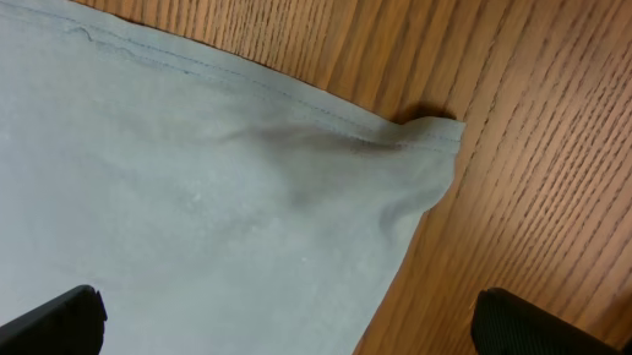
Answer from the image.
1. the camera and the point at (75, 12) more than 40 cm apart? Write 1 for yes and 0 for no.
0
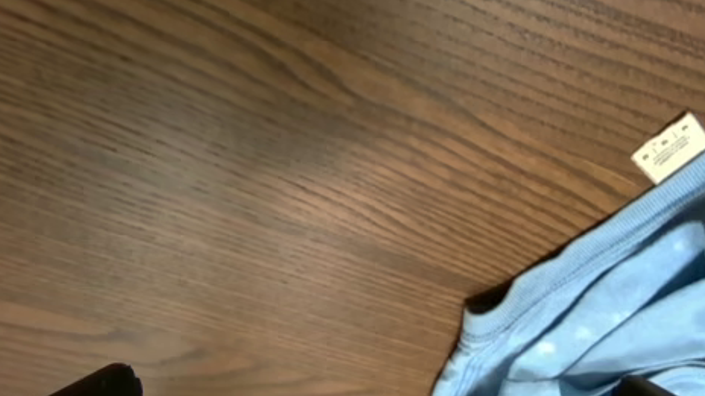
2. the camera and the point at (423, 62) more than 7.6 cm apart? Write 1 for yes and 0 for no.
1
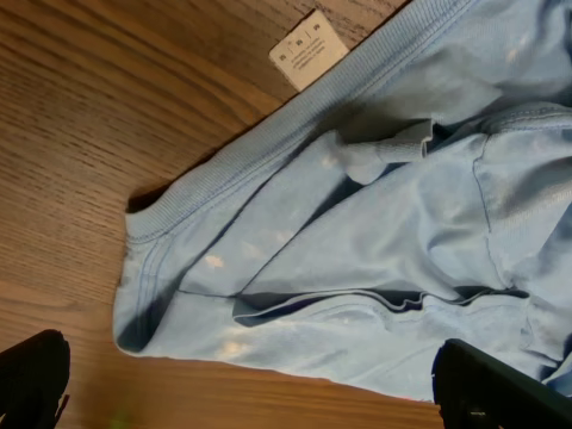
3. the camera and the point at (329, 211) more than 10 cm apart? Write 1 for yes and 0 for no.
1
